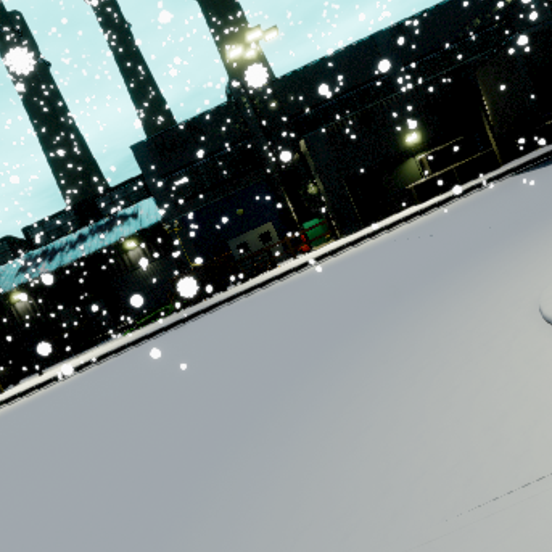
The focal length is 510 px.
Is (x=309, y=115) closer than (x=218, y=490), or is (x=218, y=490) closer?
(x=218, y=490)

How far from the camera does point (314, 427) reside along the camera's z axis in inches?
154

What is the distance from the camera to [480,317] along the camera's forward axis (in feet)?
16.0

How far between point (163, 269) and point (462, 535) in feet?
126

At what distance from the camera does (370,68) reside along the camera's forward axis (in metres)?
32.7

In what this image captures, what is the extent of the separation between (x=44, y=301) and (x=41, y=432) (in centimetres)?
3184

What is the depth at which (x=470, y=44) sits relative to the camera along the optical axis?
33.3 meters

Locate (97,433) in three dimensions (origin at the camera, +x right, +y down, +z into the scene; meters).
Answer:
(-2.58, 2.28, 7.09)

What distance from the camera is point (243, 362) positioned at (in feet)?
24.6

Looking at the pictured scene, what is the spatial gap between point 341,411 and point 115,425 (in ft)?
14.3

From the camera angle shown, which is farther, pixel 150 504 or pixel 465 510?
pixel 150 504

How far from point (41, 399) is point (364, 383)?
1398cm

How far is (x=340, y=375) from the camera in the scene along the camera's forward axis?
16.2 feet

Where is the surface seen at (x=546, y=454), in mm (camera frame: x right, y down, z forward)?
(1247, 838, 2412)

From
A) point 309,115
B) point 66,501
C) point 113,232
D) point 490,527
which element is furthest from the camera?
point 113,232

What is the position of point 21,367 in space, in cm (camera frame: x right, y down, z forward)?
(-1762, 639, 3416)

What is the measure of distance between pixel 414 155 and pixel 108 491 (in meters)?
23.3

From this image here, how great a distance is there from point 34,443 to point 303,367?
5.54m

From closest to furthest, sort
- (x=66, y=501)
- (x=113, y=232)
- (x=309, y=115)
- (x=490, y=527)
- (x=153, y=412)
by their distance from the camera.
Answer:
(x=490, y=527), (x=66, y=501), (x=153, y=412), (x=309, y=115), (x=113, y=232)

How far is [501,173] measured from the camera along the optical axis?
67.4ft

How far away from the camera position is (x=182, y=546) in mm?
2921

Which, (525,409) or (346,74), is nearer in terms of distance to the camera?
(525,409)

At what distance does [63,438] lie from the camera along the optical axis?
7800mm
